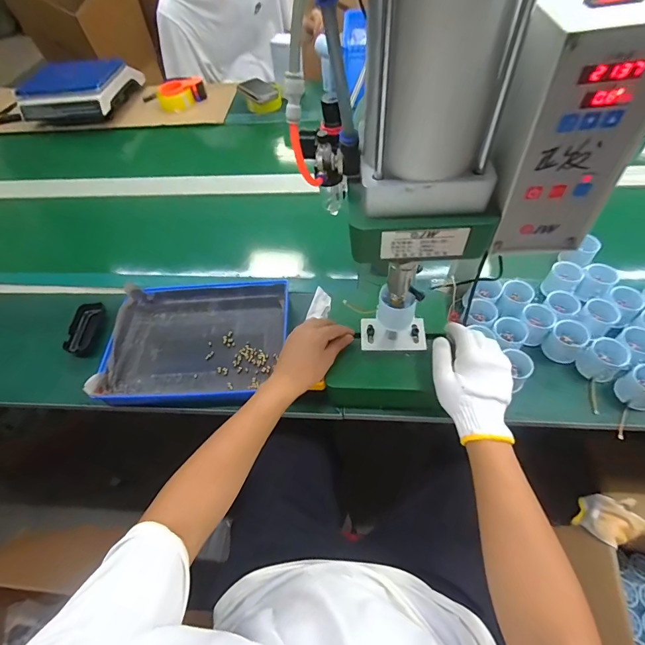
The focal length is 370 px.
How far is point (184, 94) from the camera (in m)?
1.242
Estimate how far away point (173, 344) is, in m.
0.660
